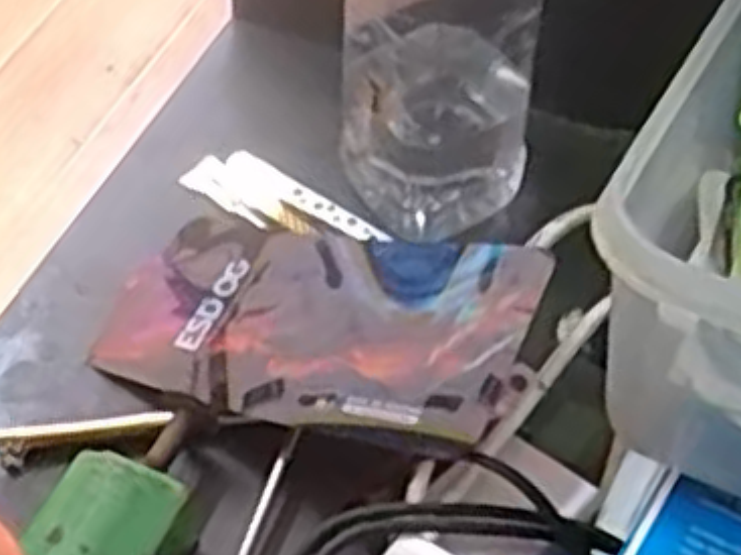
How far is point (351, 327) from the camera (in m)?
0.40
